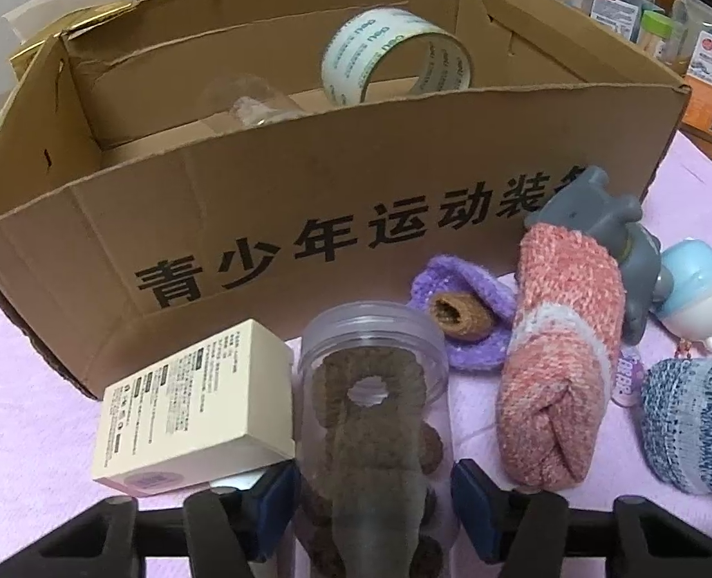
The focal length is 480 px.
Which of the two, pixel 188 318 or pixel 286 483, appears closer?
pixel 286 483

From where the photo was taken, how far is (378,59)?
9.31 inches

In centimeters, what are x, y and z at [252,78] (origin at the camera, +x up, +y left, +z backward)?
(15.4, 7.5, -31.9)

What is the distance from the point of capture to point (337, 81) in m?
0.27

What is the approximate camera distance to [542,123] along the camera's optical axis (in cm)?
15.7

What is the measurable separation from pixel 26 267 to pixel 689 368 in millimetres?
229

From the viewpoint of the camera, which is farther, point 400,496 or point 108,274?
point 108,274

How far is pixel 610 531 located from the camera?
0.08 metres

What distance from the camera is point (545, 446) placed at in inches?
5.34

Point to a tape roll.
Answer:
(394,54)

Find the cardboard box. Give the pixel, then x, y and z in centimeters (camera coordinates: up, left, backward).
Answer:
(318, 211), at (2.6, 1.2, -15.7)

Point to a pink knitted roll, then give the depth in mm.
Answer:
[560,366], 121 mm

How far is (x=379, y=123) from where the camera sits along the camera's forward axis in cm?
13.8

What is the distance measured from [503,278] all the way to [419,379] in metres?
0.10

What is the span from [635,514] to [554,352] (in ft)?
0.18

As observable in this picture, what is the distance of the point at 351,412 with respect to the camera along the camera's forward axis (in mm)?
134

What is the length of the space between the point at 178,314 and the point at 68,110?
0.18 meters

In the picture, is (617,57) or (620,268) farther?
(617,57)

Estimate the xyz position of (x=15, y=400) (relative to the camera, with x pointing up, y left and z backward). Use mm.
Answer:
(-47, 166, -186)

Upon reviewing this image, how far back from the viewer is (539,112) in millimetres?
153

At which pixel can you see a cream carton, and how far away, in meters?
[196,404], 0.134 meters
